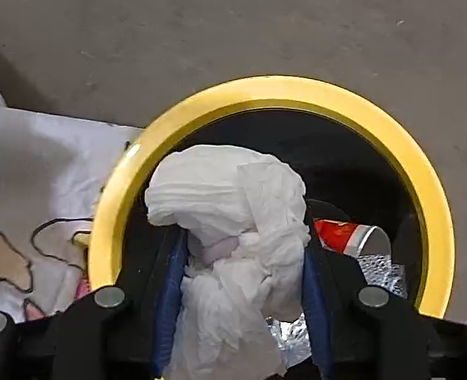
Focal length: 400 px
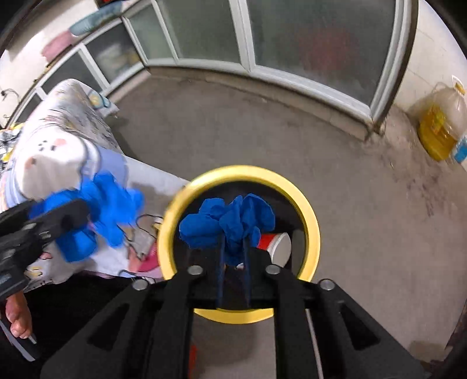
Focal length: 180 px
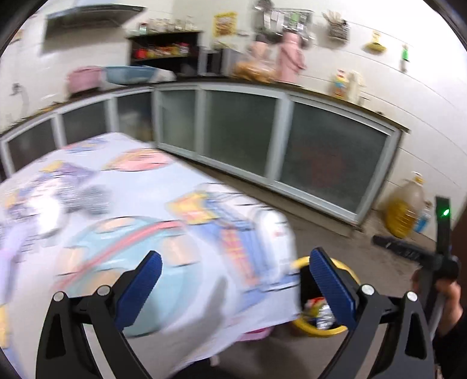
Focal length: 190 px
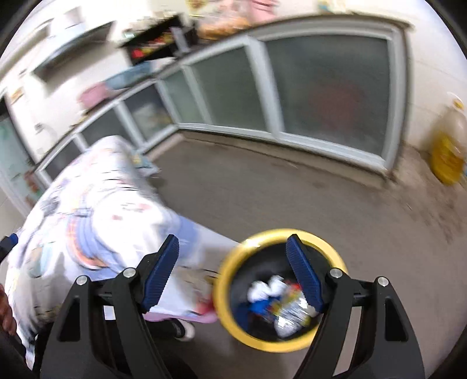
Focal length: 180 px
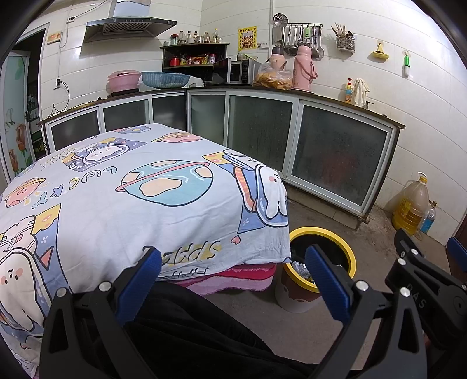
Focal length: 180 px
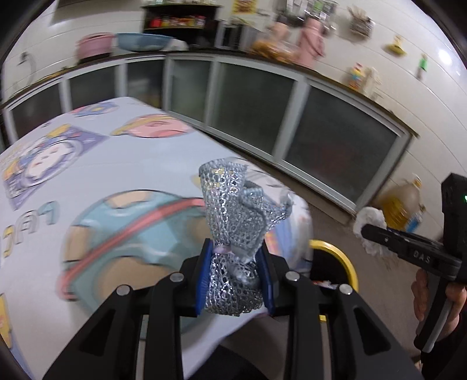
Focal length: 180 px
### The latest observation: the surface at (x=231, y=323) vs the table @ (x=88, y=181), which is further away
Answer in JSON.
{"result": "table @ (x=88, y=181)"}

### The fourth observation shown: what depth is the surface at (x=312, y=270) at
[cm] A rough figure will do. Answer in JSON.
{"result_cm": 8}

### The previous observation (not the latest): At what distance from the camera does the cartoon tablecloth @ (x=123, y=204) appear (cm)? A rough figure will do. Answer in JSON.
{"result_cm": 23}

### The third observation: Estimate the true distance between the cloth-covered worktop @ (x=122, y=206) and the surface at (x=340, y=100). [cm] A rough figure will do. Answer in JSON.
{"result_cm": 94}

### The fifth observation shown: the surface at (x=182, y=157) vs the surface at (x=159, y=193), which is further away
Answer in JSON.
{"result": "surface at (x=182, y=157)"}

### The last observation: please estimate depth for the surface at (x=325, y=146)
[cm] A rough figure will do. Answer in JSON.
{"result_cm": 87}

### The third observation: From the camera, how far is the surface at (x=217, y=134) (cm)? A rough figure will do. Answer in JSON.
{"result_cm": 122}

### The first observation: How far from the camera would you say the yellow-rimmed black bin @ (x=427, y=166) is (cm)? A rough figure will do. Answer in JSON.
{"result_cm": 25}

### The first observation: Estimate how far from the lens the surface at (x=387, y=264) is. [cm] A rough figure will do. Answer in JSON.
{"result_cm": 29}

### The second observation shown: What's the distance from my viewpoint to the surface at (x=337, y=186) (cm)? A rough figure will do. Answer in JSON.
{"result_cm": 56}

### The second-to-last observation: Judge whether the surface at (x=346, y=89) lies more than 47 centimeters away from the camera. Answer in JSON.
{"result": true}

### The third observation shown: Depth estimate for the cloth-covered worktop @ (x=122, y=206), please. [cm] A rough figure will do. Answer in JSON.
{"result_cm": 25}

